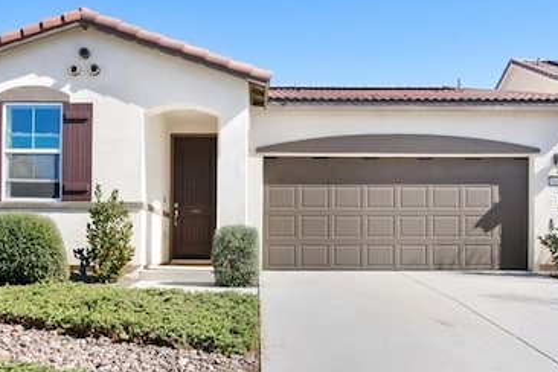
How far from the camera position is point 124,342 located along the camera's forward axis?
6.00 meters

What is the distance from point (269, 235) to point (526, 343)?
6590mm

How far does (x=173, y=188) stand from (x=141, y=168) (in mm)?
2354

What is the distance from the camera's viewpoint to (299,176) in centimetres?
1261

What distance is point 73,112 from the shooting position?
10.4m

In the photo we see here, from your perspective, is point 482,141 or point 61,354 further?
point 482,141

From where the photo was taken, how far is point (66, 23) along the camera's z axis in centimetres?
1038

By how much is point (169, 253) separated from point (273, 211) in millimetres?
2383

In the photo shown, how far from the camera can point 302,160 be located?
12677 millimetres

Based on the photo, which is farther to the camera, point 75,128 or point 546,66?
point 546,66

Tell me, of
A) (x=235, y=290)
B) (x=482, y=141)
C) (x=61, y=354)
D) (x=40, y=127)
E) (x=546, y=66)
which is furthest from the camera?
(x=546, y=66)

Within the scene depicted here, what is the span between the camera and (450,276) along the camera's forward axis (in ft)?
37.6

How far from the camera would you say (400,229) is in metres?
12.6

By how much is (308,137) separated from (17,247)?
6221 mm

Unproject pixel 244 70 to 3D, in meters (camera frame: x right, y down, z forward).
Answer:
(-0.60, -1.99, 10.44)

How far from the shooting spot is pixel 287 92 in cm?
1385

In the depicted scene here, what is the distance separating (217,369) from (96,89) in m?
6.73

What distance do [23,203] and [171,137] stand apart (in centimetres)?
347

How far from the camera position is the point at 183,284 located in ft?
31.6

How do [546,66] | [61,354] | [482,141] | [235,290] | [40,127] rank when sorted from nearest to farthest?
[61,354]
[235,290]
[40,127]
[482,141]
[546,66]

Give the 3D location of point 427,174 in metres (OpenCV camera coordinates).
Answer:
(3.13, -0.23, 12.75)

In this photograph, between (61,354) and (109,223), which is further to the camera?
(109,223)

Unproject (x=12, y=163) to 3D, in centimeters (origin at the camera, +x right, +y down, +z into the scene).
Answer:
(-475, -39, 1050)
